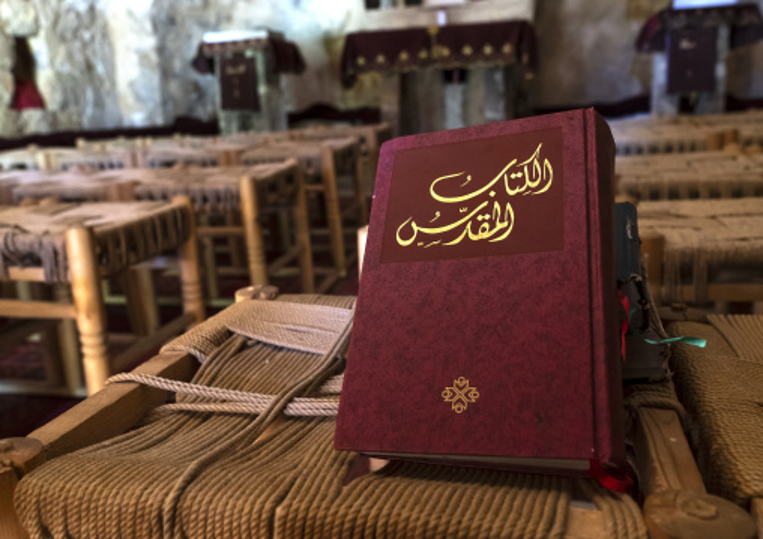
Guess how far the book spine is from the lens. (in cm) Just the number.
63.8
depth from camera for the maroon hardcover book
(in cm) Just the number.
66.2
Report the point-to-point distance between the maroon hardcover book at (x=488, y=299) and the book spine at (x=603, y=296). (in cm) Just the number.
7.0
